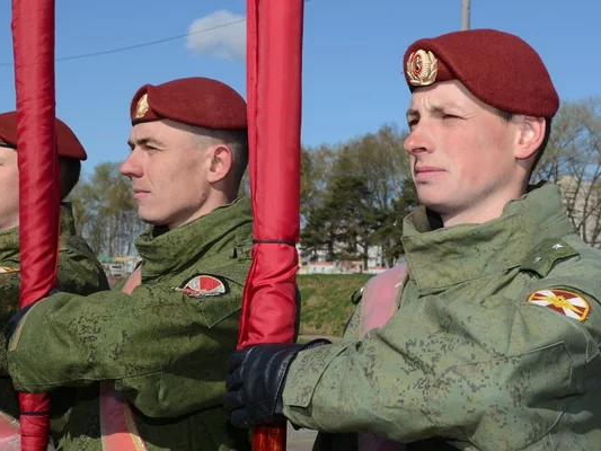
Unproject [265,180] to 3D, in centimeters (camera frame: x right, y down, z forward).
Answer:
(-8, -11, 207)

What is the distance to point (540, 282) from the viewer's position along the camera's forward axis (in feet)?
6.07

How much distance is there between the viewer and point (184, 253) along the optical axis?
111 inches

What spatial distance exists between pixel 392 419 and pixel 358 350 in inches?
6.9

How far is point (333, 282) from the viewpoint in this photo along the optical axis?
90.4 ft

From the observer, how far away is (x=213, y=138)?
299 centimetres

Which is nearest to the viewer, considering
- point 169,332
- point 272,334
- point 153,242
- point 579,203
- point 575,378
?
point 575,378

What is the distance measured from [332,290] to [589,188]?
2392cm

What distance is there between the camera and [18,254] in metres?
3.62

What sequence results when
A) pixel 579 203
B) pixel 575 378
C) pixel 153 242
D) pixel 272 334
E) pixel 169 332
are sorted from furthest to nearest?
pixel 579 203
pixel 153 242
pixel 169 332
pixel 272 334
pixel 575 378

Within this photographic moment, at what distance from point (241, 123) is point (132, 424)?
1.09 m

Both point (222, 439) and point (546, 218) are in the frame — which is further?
point (222, 439)

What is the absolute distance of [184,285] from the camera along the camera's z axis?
8.43 ft

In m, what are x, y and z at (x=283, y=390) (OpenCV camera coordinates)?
(-0.04, 0.34, 1.79)

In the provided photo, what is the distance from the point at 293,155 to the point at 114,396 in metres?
1.21

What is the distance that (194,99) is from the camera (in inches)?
117

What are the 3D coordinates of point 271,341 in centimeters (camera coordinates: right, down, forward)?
(-7, 27, 201)

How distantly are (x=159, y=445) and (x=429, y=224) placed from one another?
1153 millimetres

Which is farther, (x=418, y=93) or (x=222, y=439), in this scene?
(x=222, y=439)

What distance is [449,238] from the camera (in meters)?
2.07

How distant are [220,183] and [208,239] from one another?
9.8 inches

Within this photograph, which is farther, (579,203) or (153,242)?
(579,203)

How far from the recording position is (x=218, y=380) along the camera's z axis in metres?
2.66
